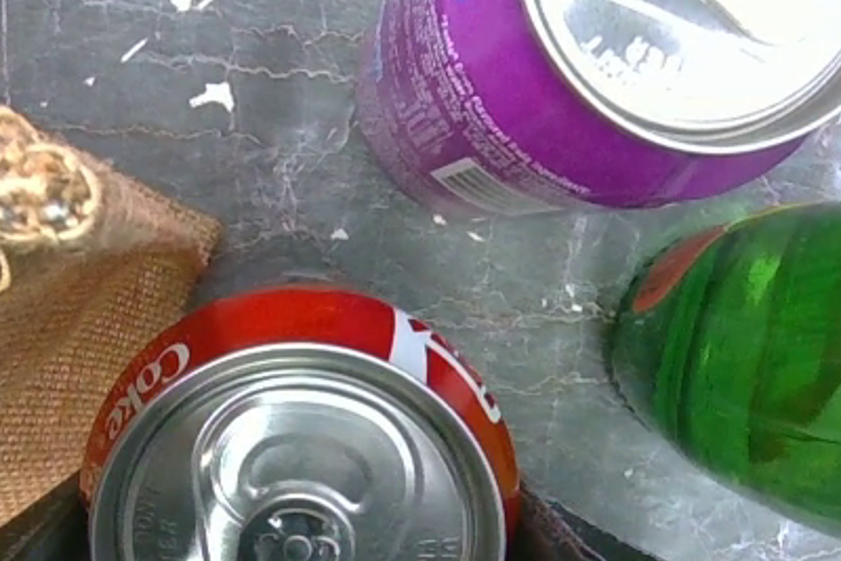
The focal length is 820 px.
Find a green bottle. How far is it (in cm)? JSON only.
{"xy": [802, 345], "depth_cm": 14.3}
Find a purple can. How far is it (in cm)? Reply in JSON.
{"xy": [604, 51], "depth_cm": 10.1}
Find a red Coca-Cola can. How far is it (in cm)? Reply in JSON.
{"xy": [301, 478], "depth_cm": 11.3}
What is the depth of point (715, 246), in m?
0.181
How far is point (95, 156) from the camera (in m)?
0.204
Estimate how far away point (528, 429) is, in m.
0.226
